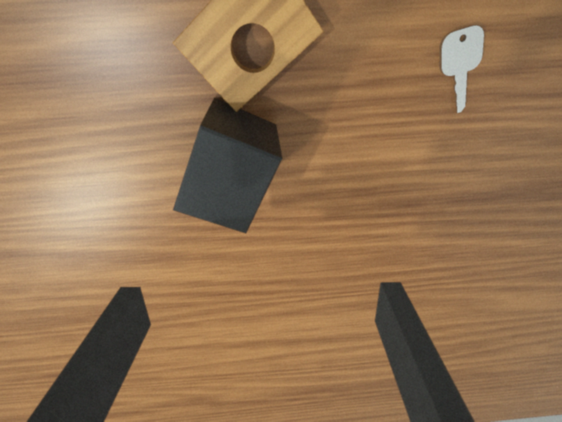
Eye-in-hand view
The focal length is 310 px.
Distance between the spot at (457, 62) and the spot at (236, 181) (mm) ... 152
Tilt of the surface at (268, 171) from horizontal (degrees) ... 2
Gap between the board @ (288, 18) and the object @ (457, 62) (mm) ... 73
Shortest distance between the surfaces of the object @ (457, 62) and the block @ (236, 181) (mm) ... 106
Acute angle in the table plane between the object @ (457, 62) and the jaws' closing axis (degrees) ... 76
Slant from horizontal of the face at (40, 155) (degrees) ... 0
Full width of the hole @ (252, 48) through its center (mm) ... 24
